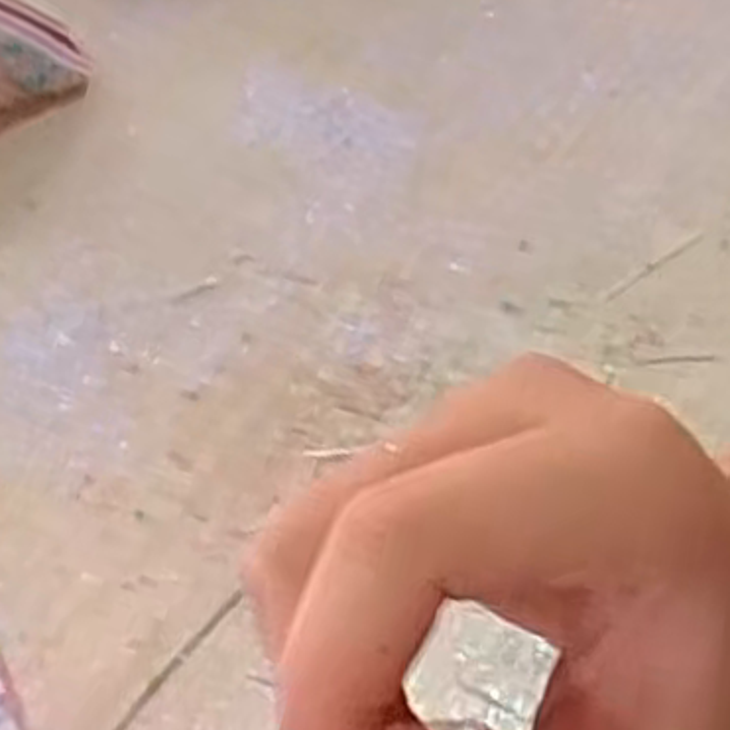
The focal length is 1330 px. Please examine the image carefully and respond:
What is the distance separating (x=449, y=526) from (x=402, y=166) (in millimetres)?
289

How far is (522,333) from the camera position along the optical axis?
403 millimetres

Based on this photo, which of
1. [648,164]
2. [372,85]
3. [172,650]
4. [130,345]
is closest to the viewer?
[172,650]

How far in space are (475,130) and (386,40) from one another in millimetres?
67

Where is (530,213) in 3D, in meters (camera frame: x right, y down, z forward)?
(0.055, -0.050, 0.438)

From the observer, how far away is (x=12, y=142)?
1.589 ft

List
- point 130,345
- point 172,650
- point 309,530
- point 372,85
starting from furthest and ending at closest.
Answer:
point 372,85 > point 130,345 > point 172,650 > point 309,530

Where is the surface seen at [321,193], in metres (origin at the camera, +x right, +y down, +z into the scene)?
(-0.015, -0.059, 0.452)

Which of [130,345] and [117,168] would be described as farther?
[117,168]

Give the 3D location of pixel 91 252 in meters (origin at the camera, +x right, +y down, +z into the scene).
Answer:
(-0.090, -0.037, 0.435)

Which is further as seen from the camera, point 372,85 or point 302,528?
point 372,85

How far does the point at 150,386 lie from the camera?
0.391 meters

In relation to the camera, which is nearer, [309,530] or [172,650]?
[309,530]

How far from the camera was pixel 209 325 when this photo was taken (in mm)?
410

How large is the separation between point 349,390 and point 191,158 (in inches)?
5.02

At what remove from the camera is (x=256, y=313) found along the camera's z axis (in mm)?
413

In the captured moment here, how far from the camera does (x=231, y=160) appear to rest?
0.469m

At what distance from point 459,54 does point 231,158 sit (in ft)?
0.346

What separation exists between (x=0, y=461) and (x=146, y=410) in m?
0.043

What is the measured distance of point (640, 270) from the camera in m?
0.418

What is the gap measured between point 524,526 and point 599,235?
0.251 meters

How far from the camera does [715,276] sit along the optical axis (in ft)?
1.356

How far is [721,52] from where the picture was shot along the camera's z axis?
0.506 m
